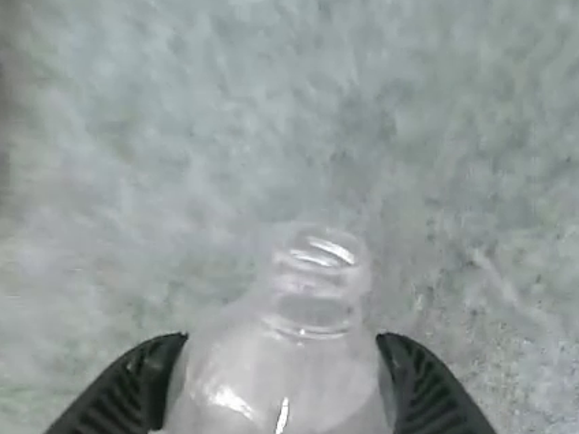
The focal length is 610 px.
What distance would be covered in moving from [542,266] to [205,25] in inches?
5.68

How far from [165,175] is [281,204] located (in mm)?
39

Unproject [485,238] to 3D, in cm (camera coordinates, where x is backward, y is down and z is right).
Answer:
(-21.8, 0.8, 7.0)

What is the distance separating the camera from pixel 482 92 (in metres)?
0.21

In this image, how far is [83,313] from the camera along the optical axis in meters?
0.21

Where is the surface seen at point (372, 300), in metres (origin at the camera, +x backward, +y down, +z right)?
(-0.216, 0.030, 0.029)

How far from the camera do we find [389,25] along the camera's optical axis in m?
0.21

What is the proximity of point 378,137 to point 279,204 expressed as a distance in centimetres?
4.1

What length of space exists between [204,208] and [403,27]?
89 millimetres

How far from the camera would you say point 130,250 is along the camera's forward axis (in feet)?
0.68

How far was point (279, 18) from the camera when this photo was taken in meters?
0.20

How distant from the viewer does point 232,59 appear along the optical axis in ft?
0.67

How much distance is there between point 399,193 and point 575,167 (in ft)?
0.21

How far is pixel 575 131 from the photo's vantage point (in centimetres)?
21.7

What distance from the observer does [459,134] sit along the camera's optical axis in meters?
0.21

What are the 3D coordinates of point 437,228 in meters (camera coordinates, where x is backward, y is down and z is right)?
(-0.215, 0.004, 0.052)

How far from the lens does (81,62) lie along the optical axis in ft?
0.66

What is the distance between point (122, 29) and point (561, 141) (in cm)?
15.3
